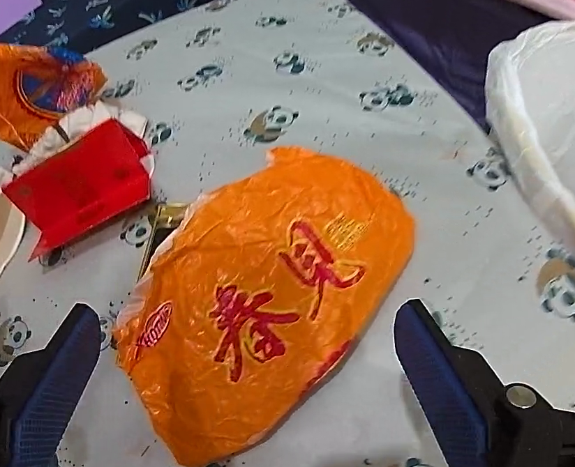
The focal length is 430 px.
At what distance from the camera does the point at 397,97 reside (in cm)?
26.9

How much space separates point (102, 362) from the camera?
203mm

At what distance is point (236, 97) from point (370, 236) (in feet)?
0.569

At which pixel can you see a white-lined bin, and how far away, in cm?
[559, 210], 18.1 cm

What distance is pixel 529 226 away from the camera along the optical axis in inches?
7.55

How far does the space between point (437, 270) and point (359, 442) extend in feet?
0.279

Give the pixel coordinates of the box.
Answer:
(165,220)

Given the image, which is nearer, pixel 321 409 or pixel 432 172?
pixel 321 409

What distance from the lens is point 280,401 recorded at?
16.1 centimetres

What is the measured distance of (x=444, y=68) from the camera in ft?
2.060

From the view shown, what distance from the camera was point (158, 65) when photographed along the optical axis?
35.6 centimetres

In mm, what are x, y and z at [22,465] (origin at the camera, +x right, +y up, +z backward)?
(-47, -45, -61)

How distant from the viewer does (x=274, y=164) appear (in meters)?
0.187

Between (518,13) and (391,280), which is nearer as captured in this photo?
(391,280)

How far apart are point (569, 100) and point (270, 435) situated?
0.344m

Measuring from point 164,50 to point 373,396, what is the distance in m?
0.348

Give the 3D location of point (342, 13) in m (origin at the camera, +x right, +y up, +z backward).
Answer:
(0.053, 0.196, -0.353)

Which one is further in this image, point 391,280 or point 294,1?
point 294,1

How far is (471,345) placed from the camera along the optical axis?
170 mm
